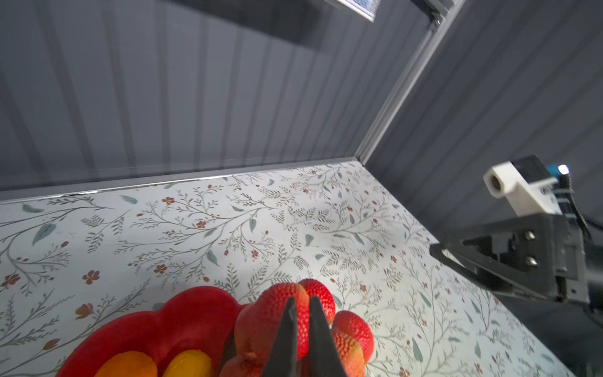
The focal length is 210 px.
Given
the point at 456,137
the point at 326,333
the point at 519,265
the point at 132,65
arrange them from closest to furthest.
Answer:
the point at 326,333 → the point at 519,265 → the point at 132,65 → the point at 456,137

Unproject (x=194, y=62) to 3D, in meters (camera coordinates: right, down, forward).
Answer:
(-0.177, -0.194, 0.349)

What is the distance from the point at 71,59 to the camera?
273 millimetres

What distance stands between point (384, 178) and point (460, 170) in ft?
0.778

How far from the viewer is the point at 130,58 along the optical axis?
30.3 centimetres

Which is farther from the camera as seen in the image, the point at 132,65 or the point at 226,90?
the point at 226,90

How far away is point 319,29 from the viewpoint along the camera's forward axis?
0.424 m

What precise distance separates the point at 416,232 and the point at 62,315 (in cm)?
68.9

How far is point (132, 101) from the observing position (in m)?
0.338

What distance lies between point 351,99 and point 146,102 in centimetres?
49.2

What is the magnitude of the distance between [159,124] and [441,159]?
2.375ft

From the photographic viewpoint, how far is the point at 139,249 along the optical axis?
0.312 m

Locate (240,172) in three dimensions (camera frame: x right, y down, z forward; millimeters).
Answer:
(-148, -38, 514)

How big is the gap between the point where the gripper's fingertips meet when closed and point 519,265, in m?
0.217

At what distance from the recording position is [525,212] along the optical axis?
233 millimetres

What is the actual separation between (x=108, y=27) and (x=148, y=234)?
26.9 cm

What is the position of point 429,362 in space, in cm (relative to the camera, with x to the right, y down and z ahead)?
(21.1, 26.8, 34.8)

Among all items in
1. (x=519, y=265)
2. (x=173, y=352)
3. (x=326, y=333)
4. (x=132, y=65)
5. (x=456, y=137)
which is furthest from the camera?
(x=456, y=137)

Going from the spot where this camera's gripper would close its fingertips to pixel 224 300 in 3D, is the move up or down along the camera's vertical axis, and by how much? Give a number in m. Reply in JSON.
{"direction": "down", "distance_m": 0.078}

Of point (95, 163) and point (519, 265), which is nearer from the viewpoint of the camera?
point (519, 265)

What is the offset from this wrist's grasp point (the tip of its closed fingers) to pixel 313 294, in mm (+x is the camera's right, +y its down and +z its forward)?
(6, -2, 10)

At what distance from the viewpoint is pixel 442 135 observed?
0.624 meters

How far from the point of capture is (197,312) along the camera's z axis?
0.829 ft

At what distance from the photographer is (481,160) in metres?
0.564

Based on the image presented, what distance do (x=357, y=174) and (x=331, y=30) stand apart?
392 mm

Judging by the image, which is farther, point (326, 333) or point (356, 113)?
point (356, 113)

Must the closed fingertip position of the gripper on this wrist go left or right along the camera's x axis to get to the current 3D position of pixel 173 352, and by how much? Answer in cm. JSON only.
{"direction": "left", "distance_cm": 14.5}
